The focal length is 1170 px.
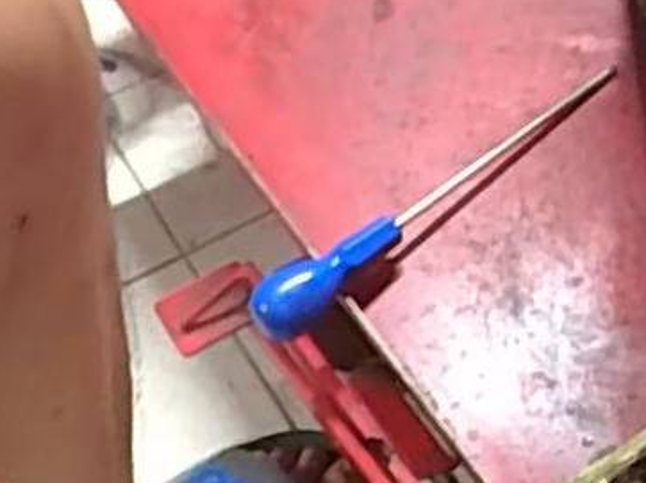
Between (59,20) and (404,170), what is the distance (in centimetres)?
37.8

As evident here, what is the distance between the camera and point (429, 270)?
64.6 centimetres

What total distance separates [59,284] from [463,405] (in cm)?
26.7

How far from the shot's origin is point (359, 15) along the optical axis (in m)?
0.77

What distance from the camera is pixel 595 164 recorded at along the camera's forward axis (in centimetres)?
67.0

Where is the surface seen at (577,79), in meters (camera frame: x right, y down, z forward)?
(0.154, -0.098, 0.700)

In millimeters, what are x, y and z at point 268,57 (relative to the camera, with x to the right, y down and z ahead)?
(-35, -119, 763)

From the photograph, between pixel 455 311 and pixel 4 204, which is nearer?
pixel 4 204

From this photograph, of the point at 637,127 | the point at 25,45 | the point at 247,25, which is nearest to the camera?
the point at 25,45

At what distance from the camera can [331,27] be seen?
2.505ft

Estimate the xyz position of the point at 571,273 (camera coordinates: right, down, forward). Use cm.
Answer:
(13.4, 1.7, 62.5)

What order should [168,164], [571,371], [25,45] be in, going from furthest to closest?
[168,164] > [571,371] > [25,45]

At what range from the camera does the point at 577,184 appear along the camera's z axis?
2.174 ft

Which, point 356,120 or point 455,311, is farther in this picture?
point 356,120

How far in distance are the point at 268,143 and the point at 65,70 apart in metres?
0.40

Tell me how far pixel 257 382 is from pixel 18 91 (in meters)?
0.53

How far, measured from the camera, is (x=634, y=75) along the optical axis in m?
0.70

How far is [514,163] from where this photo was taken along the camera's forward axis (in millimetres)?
678

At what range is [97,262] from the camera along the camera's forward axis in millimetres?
407

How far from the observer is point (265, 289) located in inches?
23.90

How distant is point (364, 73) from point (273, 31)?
3.15 inches

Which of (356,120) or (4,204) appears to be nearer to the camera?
(4,204)

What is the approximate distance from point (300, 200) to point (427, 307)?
11.5 centimetres
